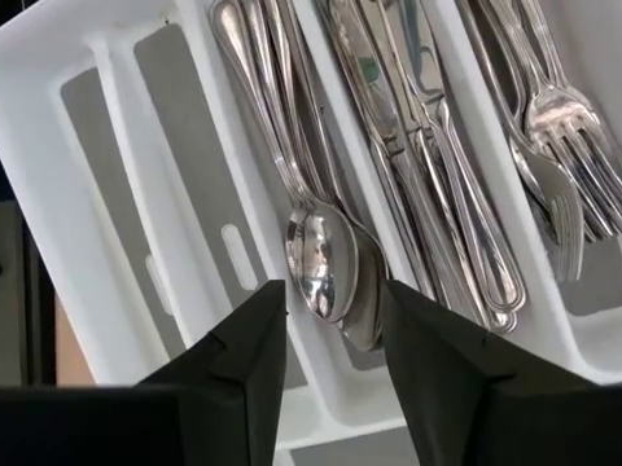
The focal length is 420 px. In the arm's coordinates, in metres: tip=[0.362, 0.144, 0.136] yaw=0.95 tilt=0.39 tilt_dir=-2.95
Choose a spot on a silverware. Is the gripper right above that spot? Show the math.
Silverware: at (425, 170)
Going straight down, the gripper lands at: (377, 253)
Offset right in the image: about 0.021 m
Offset up in the image: about 0.041 m
Image right, in the arm's axes = (cos(yaw), sin(yaw)) = (cos(0.95), sin(0.95)) = (0.582, 0.813)
Image up, in the arm's axes = (-sin(yaw), cos(yaw)) = (-0.813, 0.582)
Move = offset right * image right + offset up * image up = 0.021 * (0.582, 0.813) + 0.041 * (-0.813, 0.582) = (-0.021, 0.041) m
New position = tip + move = (0.362, 0.144) + (-0.021, 0.041) = (0.341, 0.185) m
Length of the move = sqrt((-0.021)^2 + 0.041^2) = 0.046 m
Lined up (within 0.02 m)? 0.046 >= 0.02, so no
